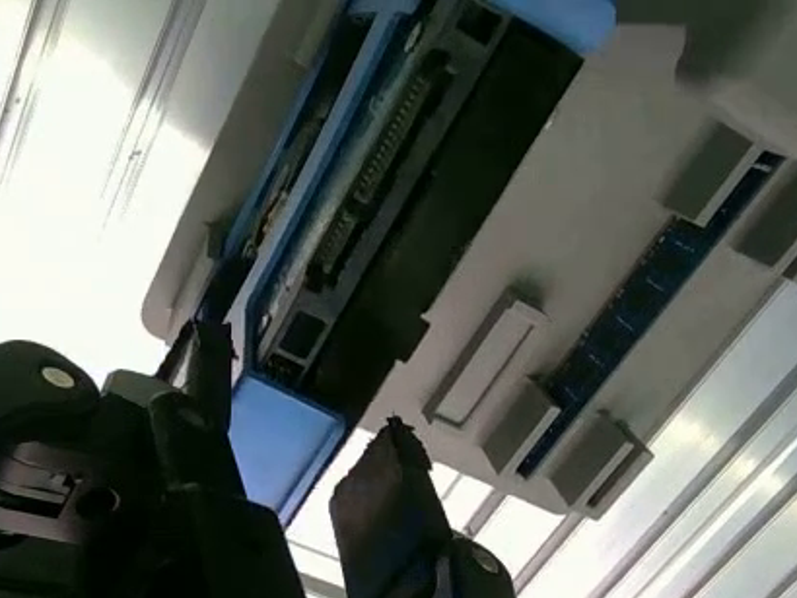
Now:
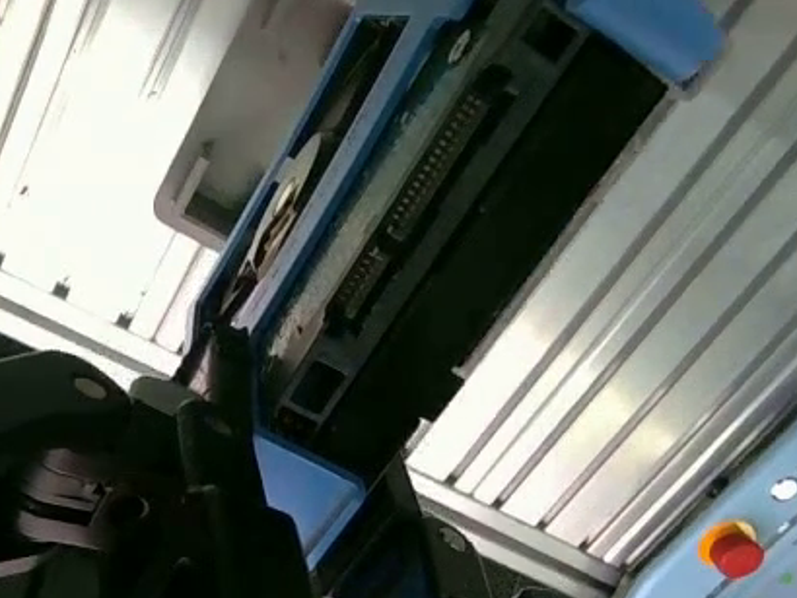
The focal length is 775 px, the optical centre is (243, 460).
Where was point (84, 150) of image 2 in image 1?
[41, 238]
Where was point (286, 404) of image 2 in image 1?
moved
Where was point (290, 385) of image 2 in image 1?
moved
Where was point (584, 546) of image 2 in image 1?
out of view
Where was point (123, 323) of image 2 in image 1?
hidden
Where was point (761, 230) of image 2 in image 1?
out of view
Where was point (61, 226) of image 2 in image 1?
hidden
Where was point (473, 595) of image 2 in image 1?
on the gripper
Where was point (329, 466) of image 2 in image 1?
moved
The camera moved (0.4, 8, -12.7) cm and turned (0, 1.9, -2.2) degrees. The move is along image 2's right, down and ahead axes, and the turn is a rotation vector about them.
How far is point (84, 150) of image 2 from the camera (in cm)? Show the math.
In image 1: (41, 238)
Lens distortion: small
With the camera's turn undone = (41, 238) rotated by (0, -1.9, 2.2) degrees = (22, 228)
Parallax in y = 228 − 150 = 78 px
Pixels from centre = 228 − 460 = -232 px
Depth = (focal length × move down − pixels from centre × move ahead) / parallax = (775 × 8 − (-232) × (-12.7)) / 78 = (6200 − 2946.4) / 78 = 3253.6 / 78 = 41.7 cm
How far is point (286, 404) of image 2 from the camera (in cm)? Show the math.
In image 1: it moved, so can't triangulate
Depth ≈ 12.0 cm
